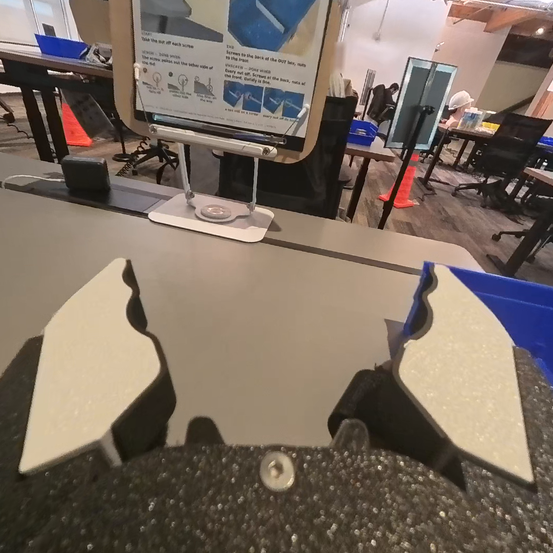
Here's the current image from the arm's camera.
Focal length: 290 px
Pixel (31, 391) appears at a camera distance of 66 mm.
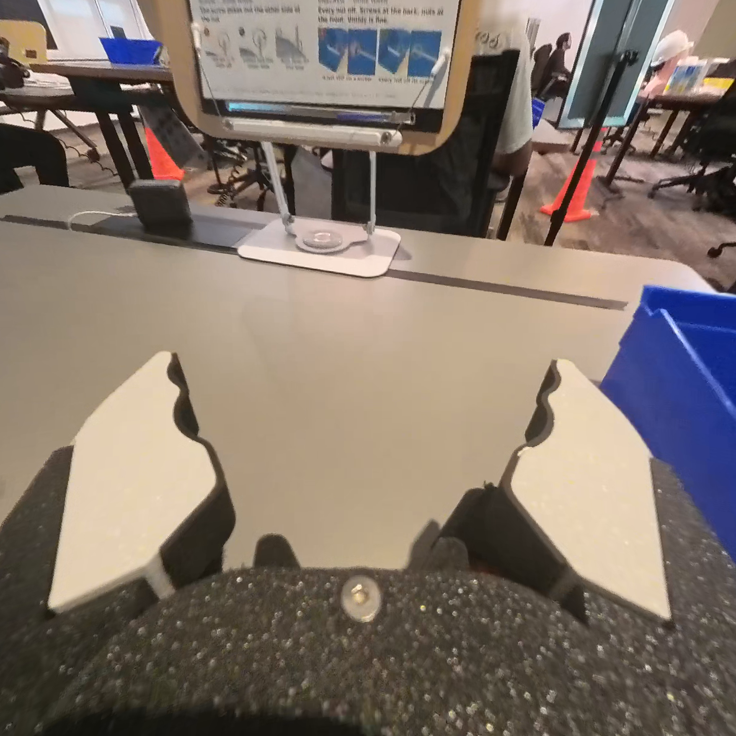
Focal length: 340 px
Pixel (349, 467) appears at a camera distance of 251 mm.
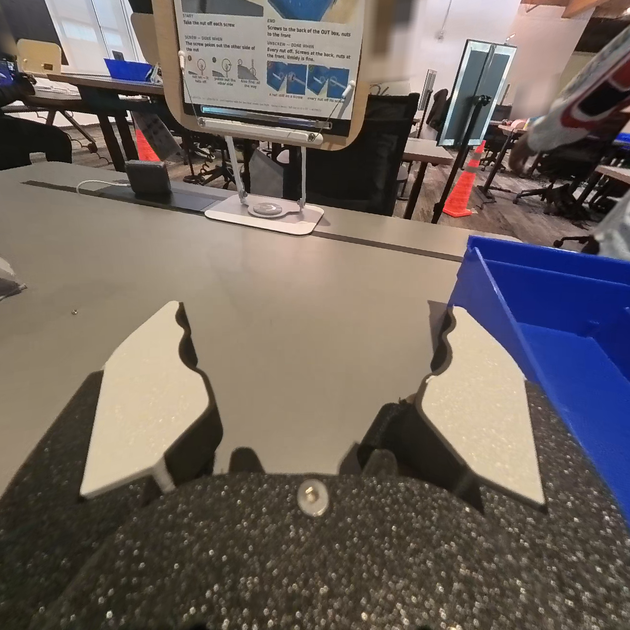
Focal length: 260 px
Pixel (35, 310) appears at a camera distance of 298 mm.
